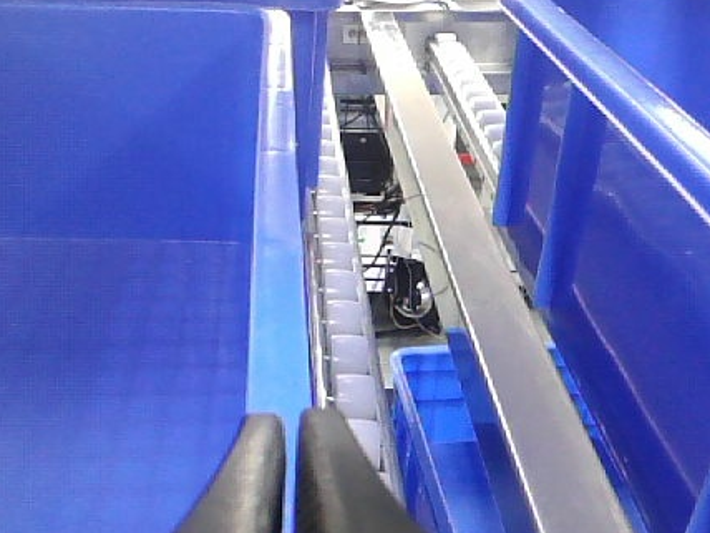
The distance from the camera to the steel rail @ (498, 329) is 45 centimetres.
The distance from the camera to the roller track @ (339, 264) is 57 centimetres.
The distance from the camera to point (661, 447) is 37 centimetres.
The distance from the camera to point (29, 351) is 45 centimetres.
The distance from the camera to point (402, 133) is 70 centimetres.
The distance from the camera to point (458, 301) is 48 centimetres.
